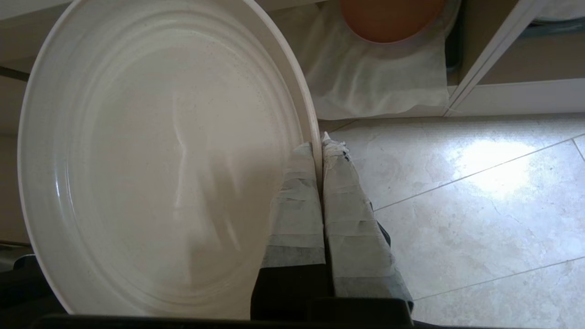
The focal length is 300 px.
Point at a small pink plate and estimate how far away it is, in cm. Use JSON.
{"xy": [388, 16], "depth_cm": 57.4}
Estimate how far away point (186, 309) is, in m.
0.167
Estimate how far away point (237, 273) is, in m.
0.166
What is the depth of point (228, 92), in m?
0.161
